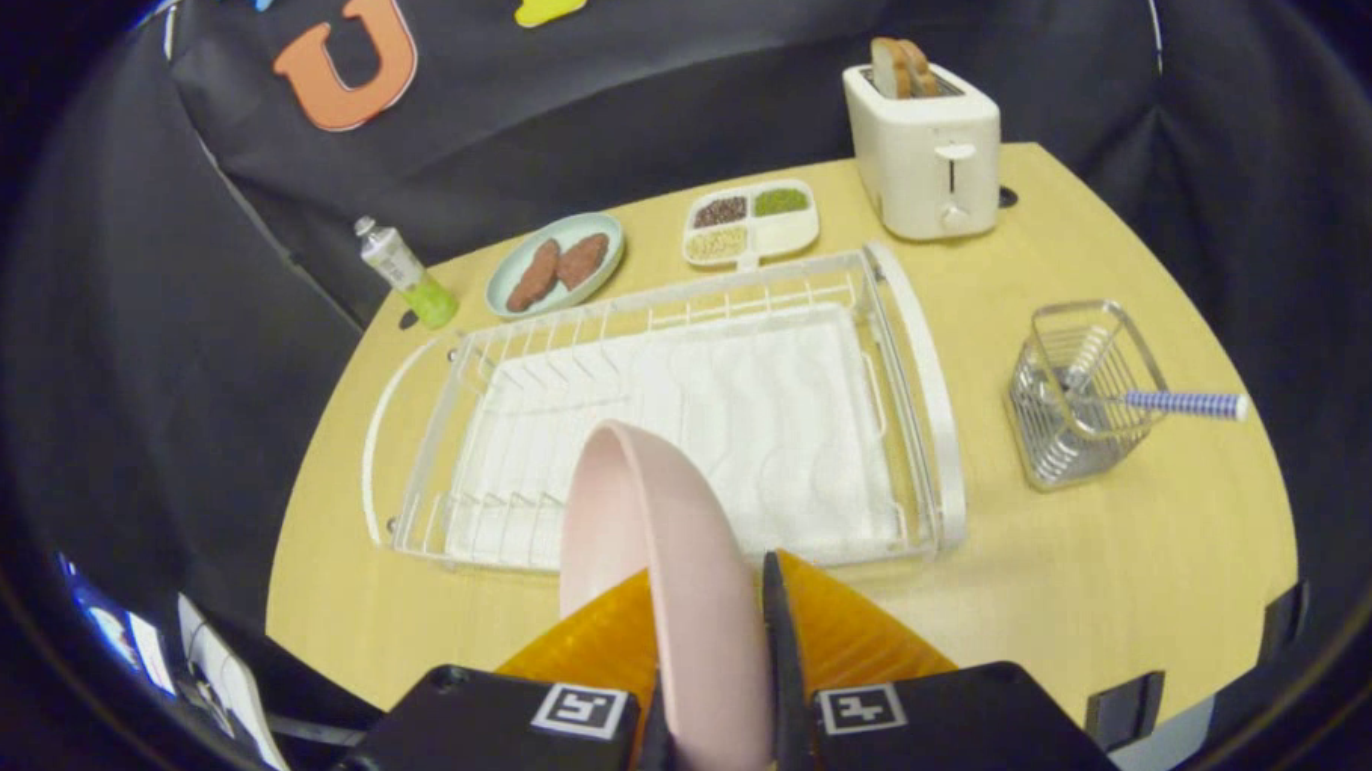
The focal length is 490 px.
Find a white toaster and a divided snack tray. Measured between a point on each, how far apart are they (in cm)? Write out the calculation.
White toaster: at (925, 154), depth ≈ 37.3 cm
Divided snack tray: at (749, 222), depth ≈ 55.7 cm
Offset across the image ≈ 15.5 cm
Depth offset = 55.7 - 37.3 = 18.4 cm
Total distance = sqrt(offset across the image^2 + depth offset^2) = sqrt(15.5^2 + 18.4^2) = 24.1 cm
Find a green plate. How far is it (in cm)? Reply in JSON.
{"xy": [556, 263], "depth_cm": 61.6}
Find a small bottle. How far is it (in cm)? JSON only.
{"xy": [405, 272], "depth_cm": 53.7}
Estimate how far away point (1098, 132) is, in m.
0.566
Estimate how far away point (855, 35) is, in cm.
50.8
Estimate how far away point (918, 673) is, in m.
0.075
